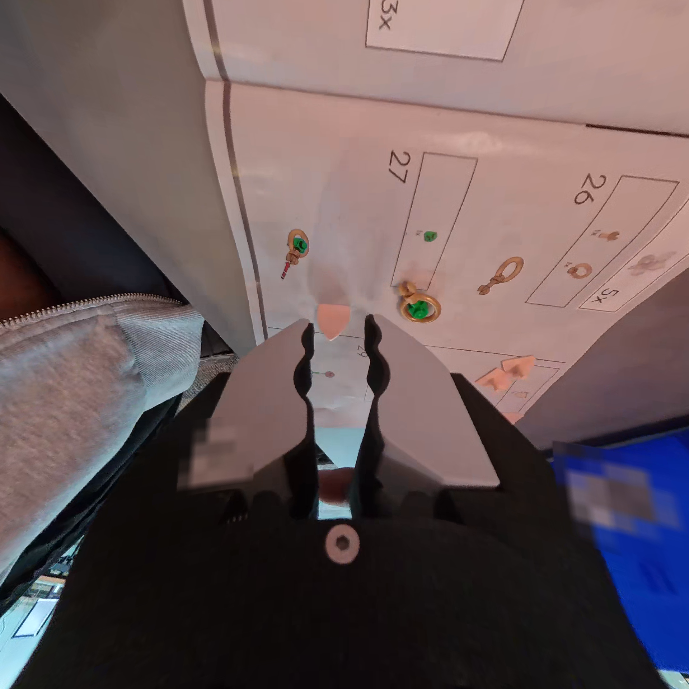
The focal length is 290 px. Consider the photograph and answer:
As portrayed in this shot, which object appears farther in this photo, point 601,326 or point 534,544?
point 601,326

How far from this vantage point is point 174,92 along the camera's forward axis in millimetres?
92

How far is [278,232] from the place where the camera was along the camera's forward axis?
4.75 inches

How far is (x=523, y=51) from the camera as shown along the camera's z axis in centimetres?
7.8

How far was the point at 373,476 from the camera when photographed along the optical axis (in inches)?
3.02

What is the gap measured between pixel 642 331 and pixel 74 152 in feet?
0.841

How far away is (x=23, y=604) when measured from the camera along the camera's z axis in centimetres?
294.5

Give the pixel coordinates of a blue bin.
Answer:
(641, 540)

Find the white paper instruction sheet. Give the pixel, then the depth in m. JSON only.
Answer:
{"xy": [466, 123], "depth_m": 0.090}

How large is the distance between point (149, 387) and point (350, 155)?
8.59 inches

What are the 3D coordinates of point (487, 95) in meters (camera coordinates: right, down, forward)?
(0.042, -0.073, 0.085)

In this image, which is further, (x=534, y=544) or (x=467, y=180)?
(x=467, y=180)

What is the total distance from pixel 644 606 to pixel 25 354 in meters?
0.349

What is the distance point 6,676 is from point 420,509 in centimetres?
539.4

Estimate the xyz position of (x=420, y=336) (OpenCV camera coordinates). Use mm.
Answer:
(41, -4, 156)

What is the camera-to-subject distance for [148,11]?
8.0 cm

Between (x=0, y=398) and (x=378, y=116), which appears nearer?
(x=378, y=116)

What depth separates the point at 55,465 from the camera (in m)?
0.172

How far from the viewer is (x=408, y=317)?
14.4 centimetres
